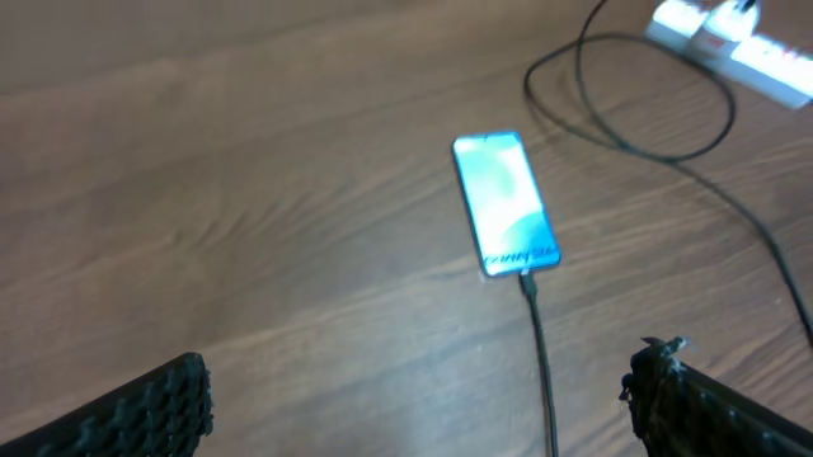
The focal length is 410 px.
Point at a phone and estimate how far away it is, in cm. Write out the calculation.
Location: (512, 229)
Endpoints: (468, 211), (538, 192)
Size in the image = √((538 - 468)² + (211 - 192)²) = 73 px
Physical size ≈ 7.5 cm
Distance from the camera = focal length × physical size / size in the image = 410 × 7.5 / 73 = 42.1 cm
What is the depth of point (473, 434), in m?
0.328
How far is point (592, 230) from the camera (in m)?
0.412
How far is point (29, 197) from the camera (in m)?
0.417
